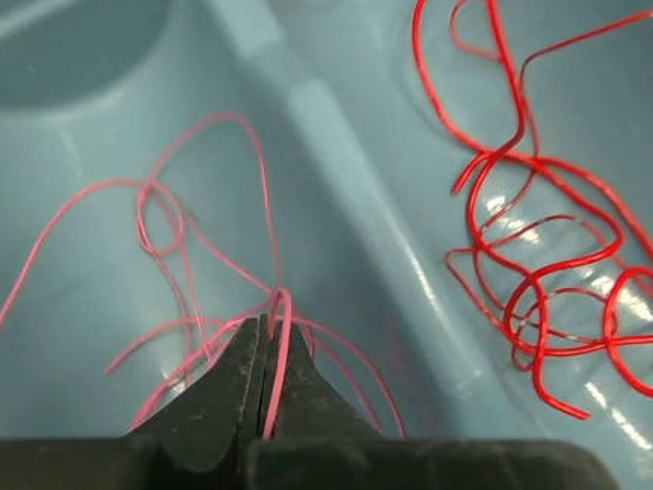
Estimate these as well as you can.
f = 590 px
Measured point to point, the surface at (483, 68) and the surface at (391, 12) are 4.3 cm apart.
The distance from the camera to the surface at (483, 68) comes out to 23.6 cm.
From the surface at (380, 300) to the surface at (186, 190) it is 10.4 cm.
The image puts the surface at (530, 216) at a depth of 22.4 cm.
The estimated depth of the surface at (380, 300) from the camera is 15.8 cm.
In camera coordinates, the surface at (186, 190) has a depth of 22.8 cm.
